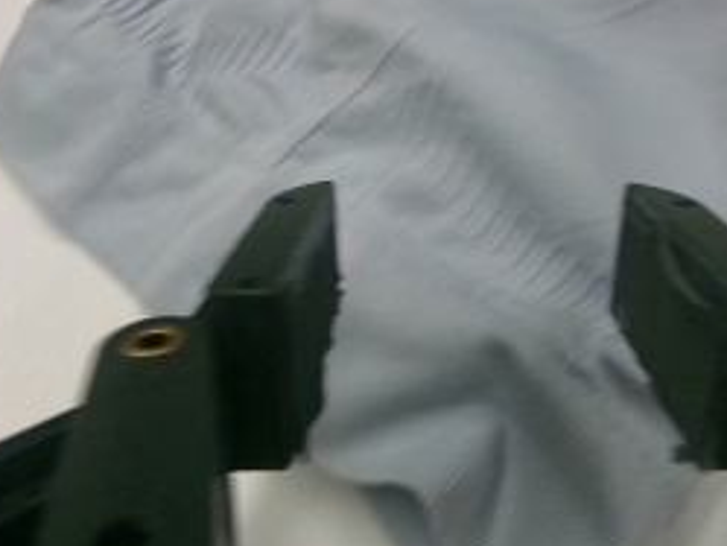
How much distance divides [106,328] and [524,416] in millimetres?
138

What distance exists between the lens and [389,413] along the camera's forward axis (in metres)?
0.165

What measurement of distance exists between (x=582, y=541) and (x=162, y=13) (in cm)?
25.8

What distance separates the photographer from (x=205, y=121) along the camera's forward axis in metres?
0.243

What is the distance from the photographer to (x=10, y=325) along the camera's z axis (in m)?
0.229

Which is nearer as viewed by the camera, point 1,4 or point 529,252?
point 529,252

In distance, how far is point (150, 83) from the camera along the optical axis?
261 mm

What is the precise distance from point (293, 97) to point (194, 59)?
54 millimetres

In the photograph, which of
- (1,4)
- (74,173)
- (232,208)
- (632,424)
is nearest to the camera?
(632,424)

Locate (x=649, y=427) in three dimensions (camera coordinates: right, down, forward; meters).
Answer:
(0.065, 0.035, 0.137)

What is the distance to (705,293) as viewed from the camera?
7.8 cm

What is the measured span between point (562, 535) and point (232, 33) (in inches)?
8.52

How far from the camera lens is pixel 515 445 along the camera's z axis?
0.151 meters

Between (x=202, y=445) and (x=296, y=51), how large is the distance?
20.3 cm

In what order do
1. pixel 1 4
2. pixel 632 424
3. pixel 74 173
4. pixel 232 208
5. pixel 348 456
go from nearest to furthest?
pixel 632 424 → pixel 348 456 → pixel 232 208 → pixel 74 173 → pixel 1 4

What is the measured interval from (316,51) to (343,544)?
0.551 feet

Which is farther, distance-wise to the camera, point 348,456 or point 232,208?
point 232,208

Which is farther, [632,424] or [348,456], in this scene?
[348,456]

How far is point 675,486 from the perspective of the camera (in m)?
0.129

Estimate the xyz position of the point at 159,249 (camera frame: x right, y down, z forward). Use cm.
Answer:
(-6.9, -0.8, 22.6)

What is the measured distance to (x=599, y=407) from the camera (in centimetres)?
14.5

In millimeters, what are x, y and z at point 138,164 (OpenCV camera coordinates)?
(-83, -41, 246)

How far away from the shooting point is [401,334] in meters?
0.171
